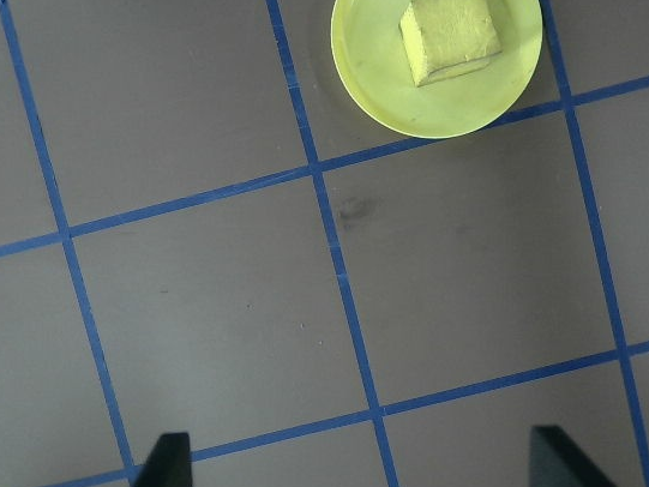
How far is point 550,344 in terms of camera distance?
0.523 metres

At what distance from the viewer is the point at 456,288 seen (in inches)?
20.42

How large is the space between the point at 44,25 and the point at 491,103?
1.351 feet

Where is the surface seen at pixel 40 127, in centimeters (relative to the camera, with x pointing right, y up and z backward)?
(-26.4, 10.8, -50.9)

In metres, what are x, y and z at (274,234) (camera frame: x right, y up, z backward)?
(-0.047, 0.008, -0.516)

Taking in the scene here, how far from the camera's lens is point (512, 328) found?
52.2 cm

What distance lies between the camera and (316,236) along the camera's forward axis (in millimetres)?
516

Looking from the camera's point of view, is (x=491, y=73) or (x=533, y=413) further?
(x=533, y=413)

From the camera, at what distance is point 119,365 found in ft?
1.732

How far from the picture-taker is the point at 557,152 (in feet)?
1.665

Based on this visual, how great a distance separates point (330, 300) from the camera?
0.521m

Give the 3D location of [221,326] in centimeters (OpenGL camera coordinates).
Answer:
(-9.7, -7.9, -52.4)

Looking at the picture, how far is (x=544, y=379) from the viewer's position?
52.6cm

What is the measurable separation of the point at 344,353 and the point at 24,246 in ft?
1.045

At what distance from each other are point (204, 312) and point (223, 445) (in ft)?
0.428

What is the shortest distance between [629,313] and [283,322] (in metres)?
0.322

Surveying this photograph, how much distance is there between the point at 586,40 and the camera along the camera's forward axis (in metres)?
0.499

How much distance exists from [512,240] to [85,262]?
0.399 meters

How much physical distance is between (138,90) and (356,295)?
27.7cm
